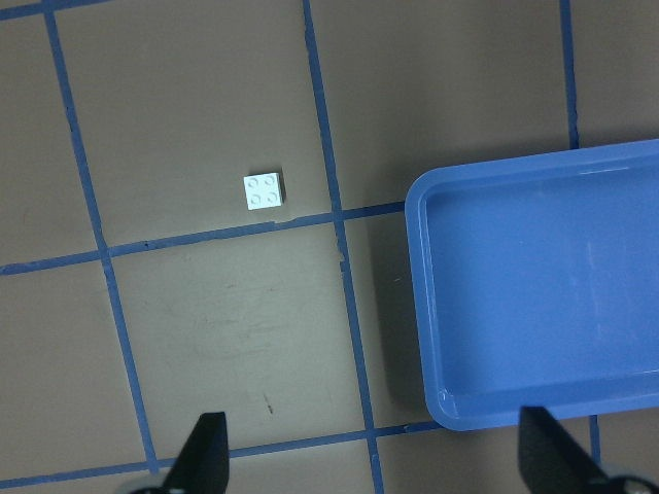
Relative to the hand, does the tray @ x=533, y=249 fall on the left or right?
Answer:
right
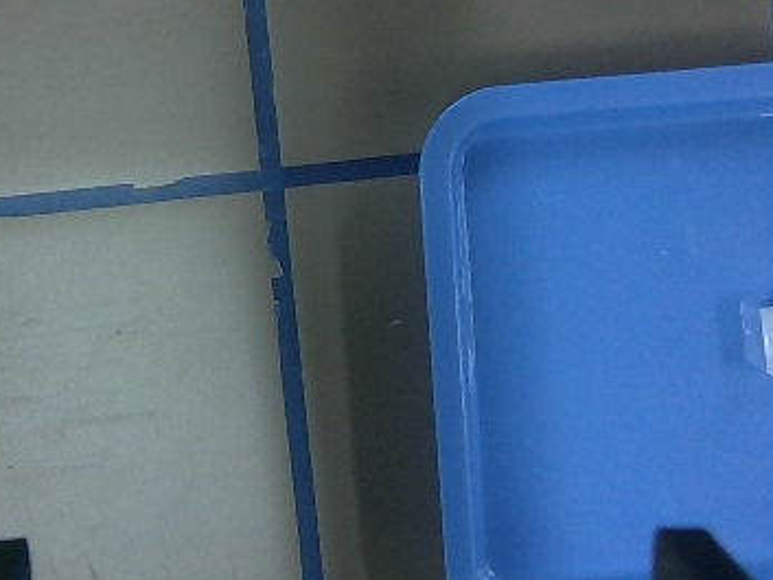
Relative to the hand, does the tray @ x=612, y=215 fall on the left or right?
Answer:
right
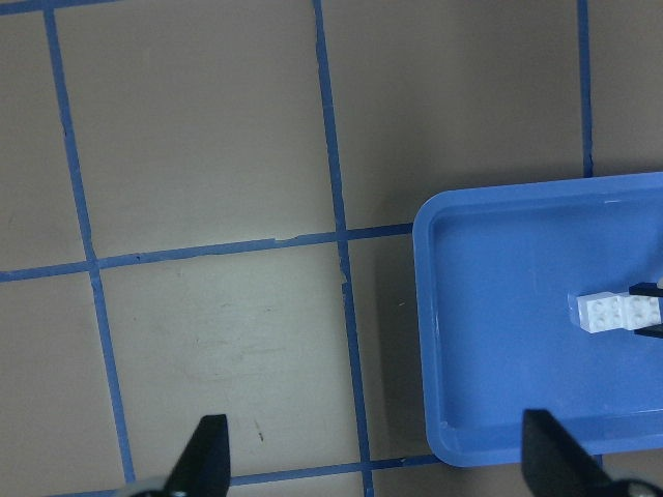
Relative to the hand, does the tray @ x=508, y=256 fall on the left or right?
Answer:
right
